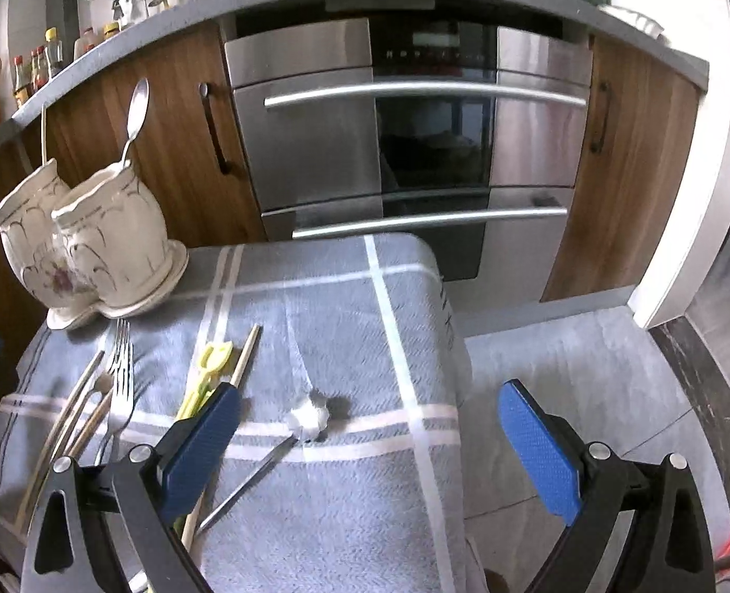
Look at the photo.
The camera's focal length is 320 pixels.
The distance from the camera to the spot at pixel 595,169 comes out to 48.6 cm.
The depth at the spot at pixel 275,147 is 43.4 cm.
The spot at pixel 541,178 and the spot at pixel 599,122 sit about 17.9 cm from each other.
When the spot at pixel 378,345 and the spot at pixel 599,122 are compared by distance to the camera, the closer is the spot at pixel 378,345.
